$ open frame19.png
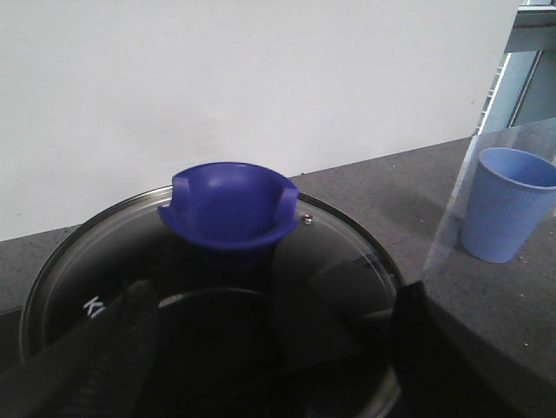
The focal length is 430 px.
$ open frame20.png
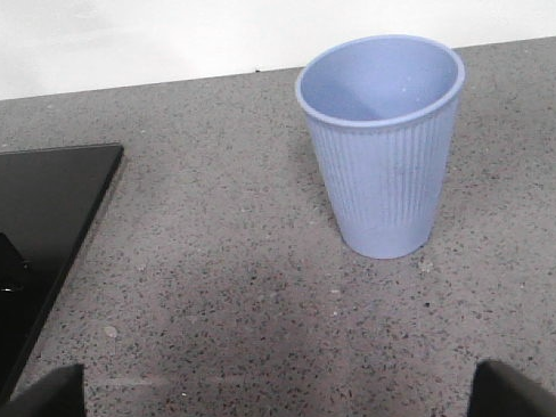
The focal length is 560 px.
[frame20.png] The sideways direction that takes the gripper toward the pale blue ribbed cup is right.
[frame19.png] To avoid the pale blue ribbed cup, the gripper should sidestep left.
